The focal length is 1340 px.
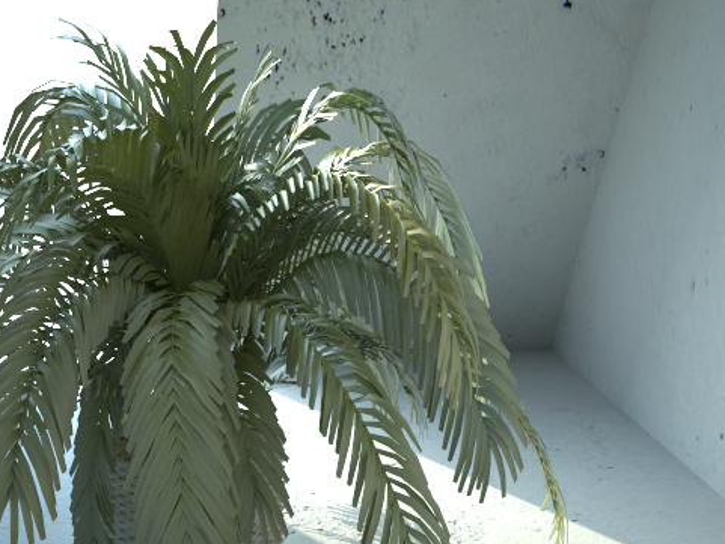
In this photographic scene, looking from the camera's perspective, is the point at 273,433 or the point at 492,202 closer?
the point at 273,433

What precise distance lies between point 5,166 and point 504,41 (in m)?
1.35

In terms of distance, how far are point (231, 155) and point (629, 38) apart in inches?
51.8

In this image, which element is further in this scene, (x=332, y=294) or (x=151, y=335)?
(x=332, y=294)

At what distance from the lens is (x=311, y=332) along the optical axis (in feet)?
6.67

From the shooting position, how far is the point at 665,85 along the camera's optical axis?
110 inches

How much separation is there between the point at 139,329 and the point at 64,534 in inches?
28.3

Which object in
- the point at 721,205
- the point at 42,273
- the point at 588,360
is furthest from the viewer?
the point at 588,360

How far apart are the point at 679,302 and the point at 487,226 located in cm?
69

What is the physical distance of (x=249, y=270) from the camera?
1.95 m

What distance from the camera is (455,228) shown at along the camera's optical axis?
2233 mm

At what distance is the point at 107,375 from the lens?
5.99 ft

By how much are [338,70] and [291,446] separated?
0.81 metres

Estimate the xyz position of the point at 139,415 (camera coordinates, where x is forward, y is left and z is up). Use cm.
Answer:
(163, 26, -17)

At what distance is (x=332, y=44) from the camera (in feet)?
9.35

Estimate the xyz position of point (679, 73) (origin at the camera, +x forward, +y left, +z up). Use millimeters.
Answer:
(2711, -656, 412)

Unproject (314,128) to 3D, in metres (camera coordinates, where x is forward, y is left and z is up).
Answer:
(2.08, 0.07, 0.22)

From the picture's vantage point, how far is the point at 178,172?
1.86m

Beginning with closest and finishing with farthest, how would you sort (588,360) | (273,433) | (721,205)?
(273,433) → (721,205) → (588,360)

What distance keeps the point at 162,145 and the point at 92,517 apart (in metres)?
0.50

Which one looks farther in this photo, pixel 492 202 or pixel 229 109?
pixel 492 202

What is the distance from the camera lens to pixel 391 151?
209 cm

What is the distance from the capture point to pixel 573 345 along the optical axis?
350 centimetres
